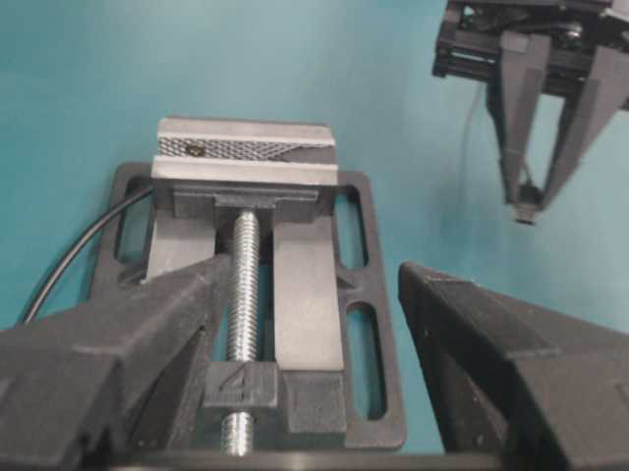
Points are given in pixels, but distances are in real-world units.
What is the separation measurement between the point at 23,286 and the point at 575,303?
325 millimetres

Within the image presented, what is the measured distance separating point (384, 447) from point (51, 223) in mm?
236

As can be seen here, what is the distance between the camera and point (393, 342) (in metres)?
0.341

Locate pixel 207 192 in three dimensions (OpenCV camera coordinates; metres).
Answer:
(-0.054, -0.022, 0.349)

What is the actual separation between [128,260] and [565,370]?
0.318m

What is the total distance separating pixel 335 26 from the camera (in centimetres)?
56.5

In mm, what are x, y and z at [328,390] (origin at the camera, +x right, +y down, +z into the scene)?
(11, 75, 297)

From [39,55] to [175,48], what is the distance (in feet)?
0.349

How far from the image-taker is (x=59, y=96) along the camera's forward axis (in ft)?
1.524

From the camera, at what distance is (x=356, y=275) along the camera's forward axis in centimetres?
36.9

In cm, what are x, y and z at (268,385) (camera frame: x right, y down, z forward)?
(-1.6, 6.6, 27.0)

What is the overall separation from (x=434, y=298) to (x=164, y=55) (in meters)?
0.445

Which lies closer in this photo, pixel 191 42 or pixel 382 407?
pixel 382 407

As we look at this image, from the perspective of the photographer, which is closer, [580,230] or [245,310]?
[245,310]

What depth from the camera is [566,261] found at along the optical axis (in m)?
0.406

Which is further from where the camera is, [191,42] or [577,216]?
[191,42]

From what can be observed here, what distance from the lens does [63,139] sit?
0.434m

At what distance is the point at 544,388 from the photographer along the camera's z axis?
0.078 metres

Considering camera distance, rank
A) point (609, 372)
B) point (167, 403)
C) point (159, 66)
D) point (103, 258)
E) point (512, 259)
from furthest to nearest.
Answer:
point (159, 66)
point (512, 259)
point (103, 258)
point (167, 403)
point (609, 372)

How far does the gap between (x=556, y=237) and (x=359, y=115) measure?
172mm

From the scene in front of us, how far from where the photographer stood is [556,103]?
51.9cm

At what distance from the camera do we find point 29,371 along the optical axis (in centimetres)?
7.9

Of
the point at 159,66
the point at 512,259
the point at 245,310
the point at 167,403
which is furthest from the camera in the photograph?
the point at 159,66
